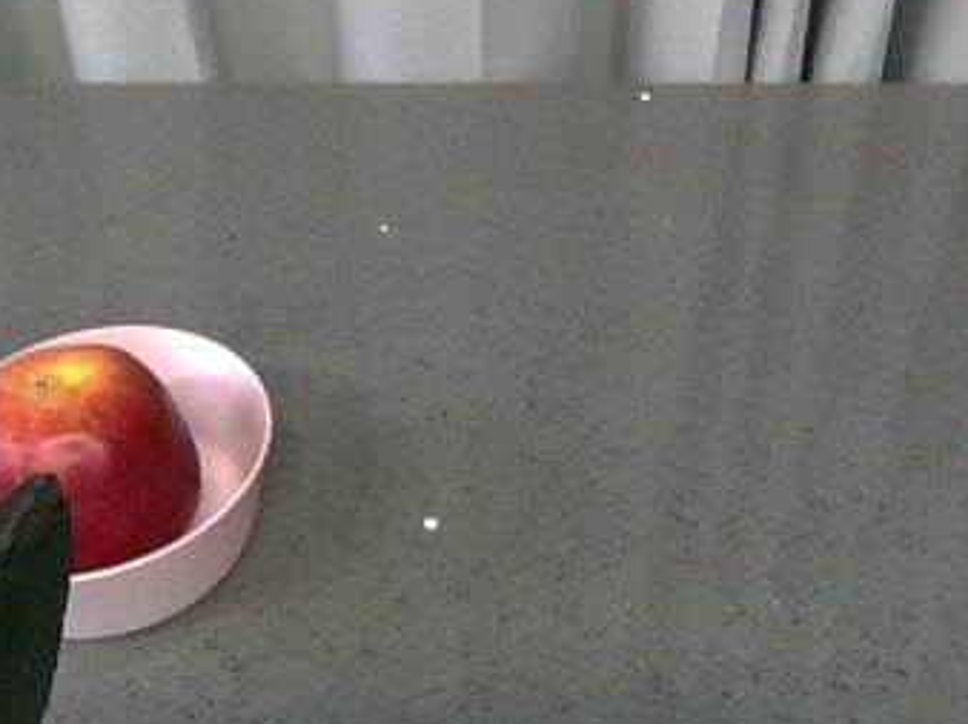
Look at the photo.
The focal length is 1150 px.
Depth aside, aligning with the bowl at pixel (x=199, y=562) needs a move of 8.9 cm to the left and 20.1 cm down.
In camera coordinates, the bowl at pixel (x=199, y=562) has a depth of 36.7 cm.
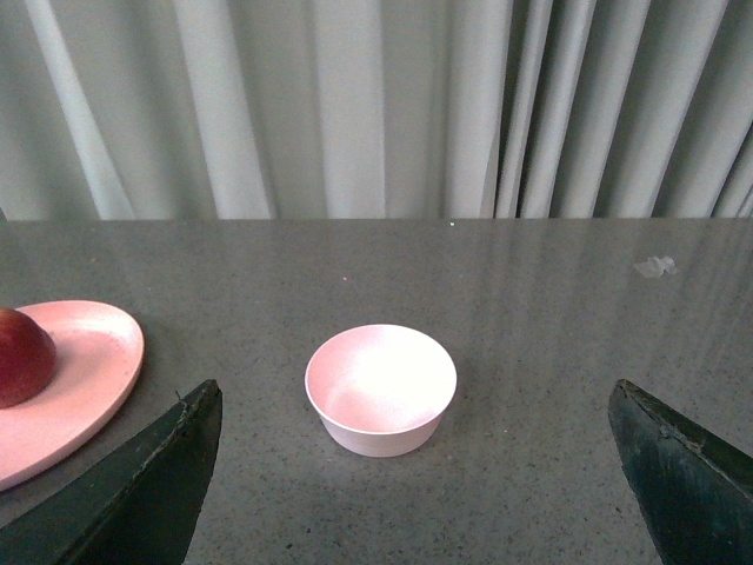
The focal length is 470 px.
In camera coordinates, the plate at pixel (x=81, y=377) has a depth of 43.0 cm.
